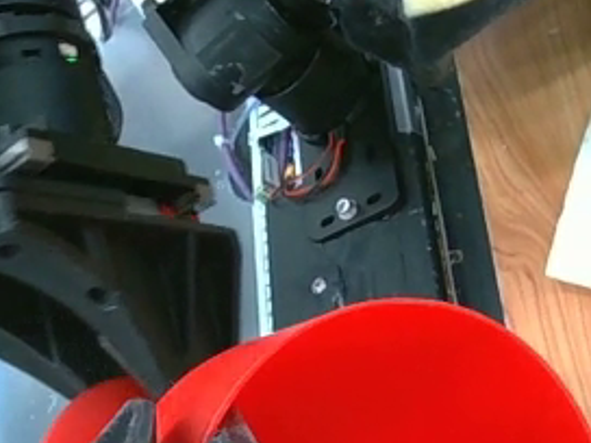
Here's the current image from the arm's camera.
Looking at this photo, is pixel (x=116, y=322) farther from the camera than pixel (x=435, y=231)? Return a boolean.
False
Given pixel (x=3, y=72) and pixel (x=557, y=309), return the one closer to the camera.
I'd say pixel (x=3, y=72).
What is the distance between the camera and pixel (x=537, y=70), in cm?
Pixel (x=537, y=70) sits about 49.9 cm away.
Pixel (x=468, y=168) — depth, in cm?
Approximately 51.3 cm.
